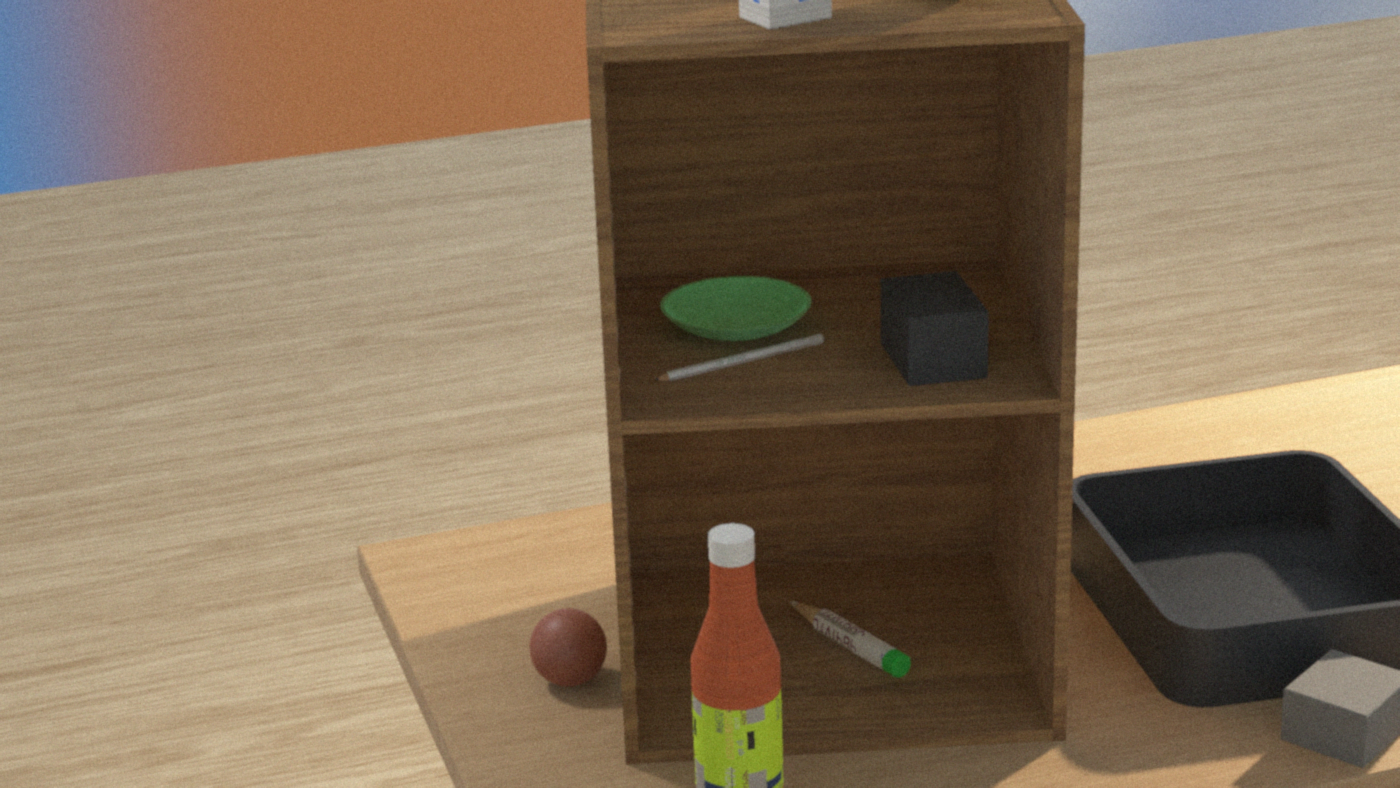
I want to know how far the spot at pixel x=350, y=300 is from the camera. 523 centimetres.
Which of the spot at pixel x=1133, y=403 or the pencil at x=741, y=358 is the shorter distance from the camera? The pencil at x=741, y=358.
Which of the spot at pixel x=105, y=305 and the spot at pixel x=1303, y=626 is the camera farther from? The spot at pixel x=105, y=305.
